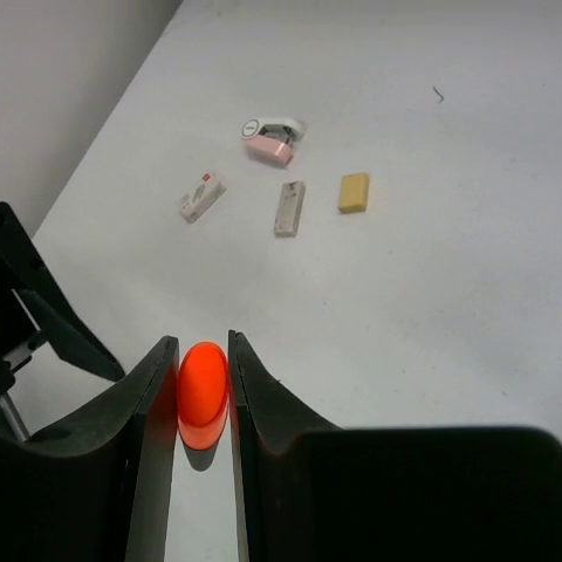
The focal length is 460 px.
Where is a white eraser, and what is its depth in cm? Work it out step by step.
Location: (197, 201)
Edges: (182, 215), (219, 178)
Apparent size = √((219 - 182)² + (215 - 178)²) = 52 px
True size ≈ 5.7 cm
Distance from the camera = focal length × true size / apparent size = 460 × 5.7 / 52 = 50.4 cm
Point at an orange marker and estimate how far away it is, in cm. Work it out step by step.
Location: (204, 369)
Edges: (202, 342), (202, 450)
Apparent size = 450 - 342 = 108 px
True size ≈ 3.4 cm
Distance from the camera = focal length × true size / apparent size = 460 × 3.4 / 108 = 14.5 cm
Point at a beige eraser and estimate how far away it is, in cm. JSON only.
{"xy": [355, 186], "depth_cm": 40.3}
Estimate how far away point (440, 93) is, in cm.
39.8
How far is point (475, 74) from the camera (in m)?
0.39
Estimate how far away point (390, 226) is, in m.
0.38
